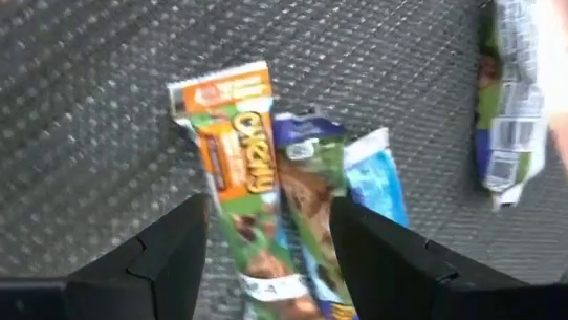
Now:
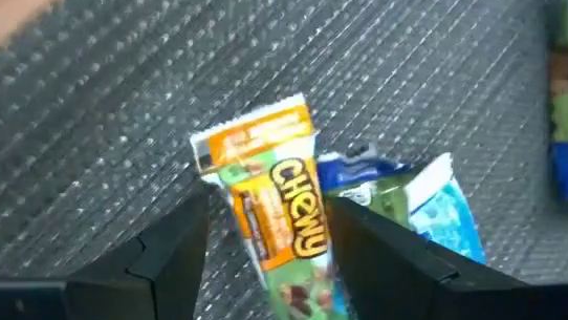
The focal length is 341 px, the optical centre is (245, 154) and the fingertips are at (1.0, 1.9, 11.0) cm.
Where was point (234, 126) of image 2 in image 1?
[205, 81]
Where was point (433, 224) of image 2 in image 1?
[364, 180]
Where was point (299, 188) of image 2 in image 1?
[255, 136]
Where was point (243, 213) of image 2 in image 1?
[207, 152]
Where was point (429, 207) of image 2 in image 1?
[362, 166]
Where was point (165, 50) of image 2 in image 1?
[152, 12]
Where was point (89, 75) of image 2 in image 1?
[86, 25]
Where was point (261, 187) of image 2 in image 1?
[223, 132]
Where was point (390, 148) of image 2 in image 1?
[338, 118]
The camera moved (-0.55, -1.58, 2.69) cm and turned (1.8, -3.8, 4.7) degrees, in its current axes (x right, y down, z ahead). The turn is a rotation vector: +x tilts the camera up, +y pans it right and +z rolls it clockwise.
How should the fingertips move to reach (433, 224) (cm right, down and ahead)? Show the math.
Match in image 1: (364, 180)
Lens distortion: small
Corrected for the turn = (364, 180) rotated by (-1.8, 3.8, -4.7) degrees = (393, 181)
Shift in y = 181 - 224 = -43 px
Pixels from centre = 181 - 154 = 27 px
Depth = (focal length * move down - pixels from centre * move ahead) / shift = (341 * (-1.58) - 27 * 2.69) / (-43) = (-538.78 - 72.63) / (-43) = -611.41 / (-43) = 14.2 cm
Right of the camera = (x - centre x) * depth / focal length = (433 - 245) * 14.2 / 341 = 7.8 cm
Down from the camera = (y - centre y) * depth / focal length = (224 - 154) * 14.2 / 341 = 2.9 cm
From the fingertips = (right, down, depth) - fingertips = (7.8, 2.9, 14.2) - (1.0, 1.9, 11.0) = (6.8, 1.0, 3.2) cm
Between the fingers? no
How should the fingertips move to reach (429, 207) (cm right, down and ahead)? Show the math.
Match in image 1: (362, 166)
Lens distortion: small
Corrected for the turn = (362, 166) rotated by (-1.8, 3.8, -4.7) degrees = (389, 166)
Shift in y = 166 - 207 = -41 px
Pixels from centre = 166 - 154 = 12 px
Depth = (focal length * move down - pixels from centre * move ahead) / shift = (341 * (-1.58) - 12 * 2.69) / (-41) = (-538.78 - 32.28) / (-41) = -571.06 / (-41) = 13.9 cm
Right of the camera = (x - centre x) * depth / focal length = (429 - 245) * 13.9 / 341 = 7.5 cm
Down from the camera = (y - centre y) * depth / focal length = (207 - 154) * 13.9 / 341 = 2.2 cm
From the fingertips = (right, down, depth) - fingertips = (7.5, 2.2, 13.9) - (1.0, 1.9, 11.0) = (6.5, 0.3, 2.9) cm
Between the fingers? no
